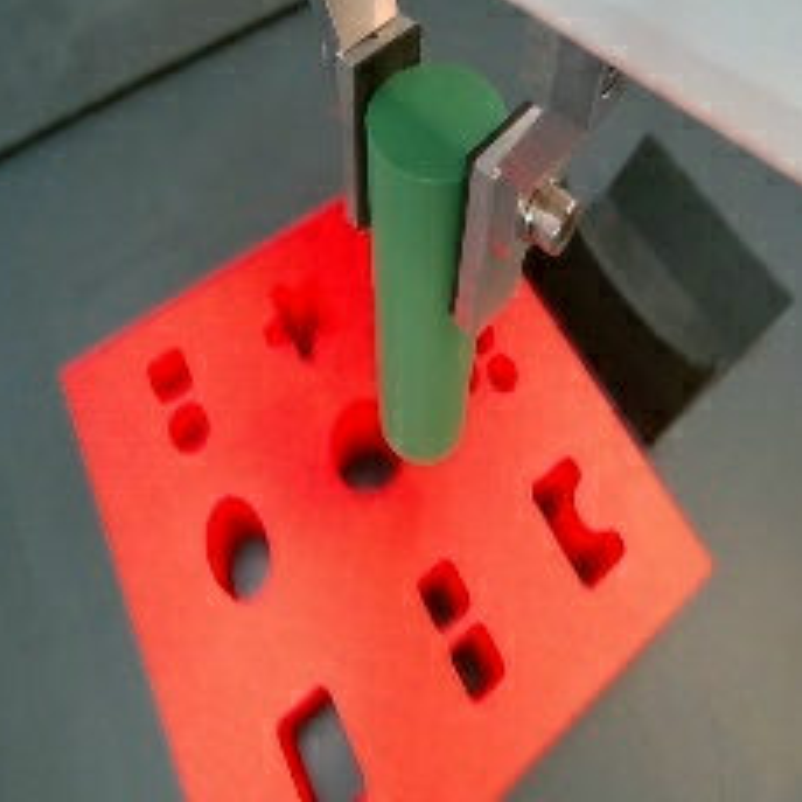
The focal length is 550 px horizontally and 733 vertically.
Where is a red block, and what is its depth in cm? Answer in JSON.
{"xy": [457, 618], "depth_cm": 25.3}
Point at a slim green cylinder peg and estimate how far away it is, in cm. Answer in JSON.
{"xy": [425, 120], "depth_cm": 12.4}
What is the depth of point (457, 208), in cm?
12.0
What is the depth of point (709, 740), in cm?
26.5
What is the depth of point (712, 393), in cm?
33.3
